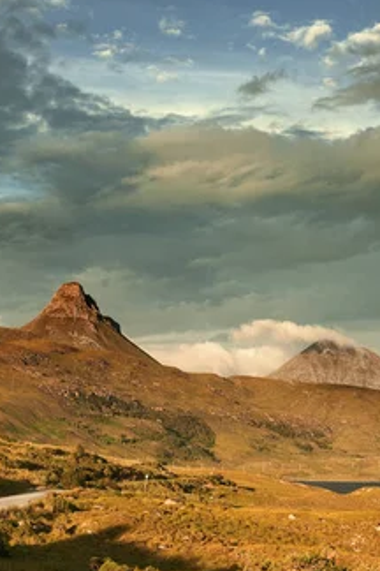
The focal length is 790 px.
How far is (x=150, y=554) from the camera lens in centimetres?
4206

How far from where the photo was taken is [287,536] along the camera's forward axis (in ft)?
166

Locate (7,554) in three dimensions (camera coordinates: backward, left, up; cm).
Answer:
(-3854, 902, -1335)

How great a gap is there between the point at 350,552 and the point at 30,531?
1845 centimetres

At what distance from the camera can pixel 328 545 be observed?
47.7 metres

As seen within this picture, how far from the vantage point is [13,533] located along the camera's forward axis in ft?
147

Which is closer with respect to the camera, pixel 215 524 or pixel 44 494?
pixel 215 524

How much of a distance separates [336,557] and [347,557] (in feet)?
5.26

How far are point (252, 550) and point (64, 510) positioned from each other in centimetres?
2028

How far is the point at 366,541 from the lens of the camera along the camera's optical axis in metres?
51.2

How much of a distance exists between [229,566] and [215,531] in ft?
45.5

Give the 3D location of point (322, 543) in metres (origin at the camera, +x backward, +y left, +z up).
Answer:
(-48.99, -8.17, -15.99)

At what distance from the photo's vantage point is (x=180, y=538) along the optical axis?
46099mm

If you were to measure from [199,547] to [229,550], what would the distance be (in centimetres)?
196

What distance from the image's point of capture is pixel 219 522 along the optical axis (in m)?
54.9

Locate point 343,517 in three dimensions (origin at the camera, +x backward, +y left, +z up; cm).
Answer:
(-6562, -1266, -1919)

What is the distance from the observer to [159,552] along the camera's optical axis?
42300mm

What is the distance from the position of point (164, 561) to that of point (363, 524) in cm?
2619

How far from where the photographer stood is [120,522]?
51042mm
